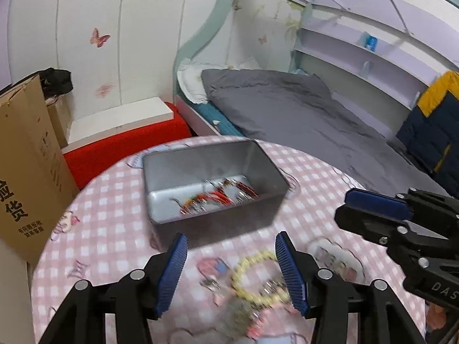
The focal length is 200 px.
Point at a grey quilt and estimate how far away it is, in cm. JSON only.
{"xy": [293, 111], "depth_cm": 98.7}
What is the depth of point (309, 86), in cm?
131.3
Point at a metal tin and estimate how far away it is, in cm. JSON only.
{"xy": [178, 172], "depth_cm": 24.2}
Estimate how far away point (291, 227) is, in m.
0.245
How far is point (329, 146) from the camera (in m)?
0.800
